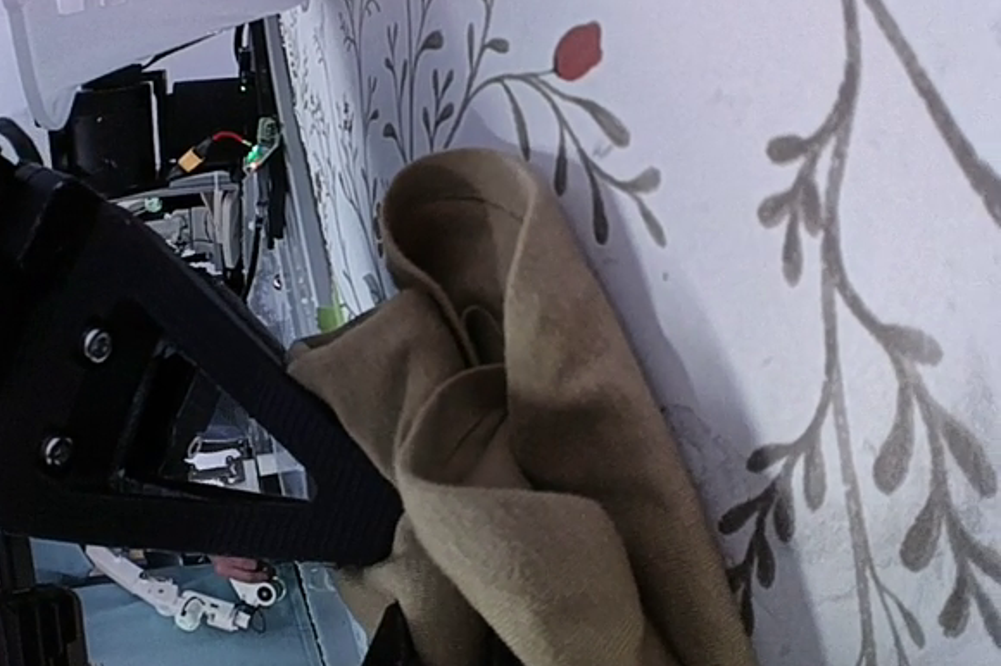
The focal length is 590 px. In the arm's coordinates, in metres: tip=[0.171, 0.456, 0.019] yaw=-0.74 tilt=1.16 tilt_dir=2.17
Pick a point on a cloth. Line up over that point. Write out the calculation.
Cloth: pixel (489, 387)
Where the gripper would land: (532, 600)
Error right in the image ~ -0.002 m
Error up in the image ~ 0.043 m
Image right, in the arm's axes = (cos(yaw), sin(yaw)) = (cos(-0.74), sin(-0.74)) = (0.738, -0.674)
Image up, in the arm's axes = (-sin(yaw), cos(yaw)) = (0.674, 0.738)
Move = error right * image right + error up * image up = -0.002 * (0.738, -0.674) + 0.043 * (0.674, 0.738) = (0.028, 0.033) m
Target = tip + move = (0.171, 0.456) + (0.028, 0.033) = (0.199, 0.489) m
Distance to move = sqrt(0.028**2 + 0.033**2) = 0.043 m
Lined up before moving (within 0.02 m)? 0.043 >= 0.02, so no
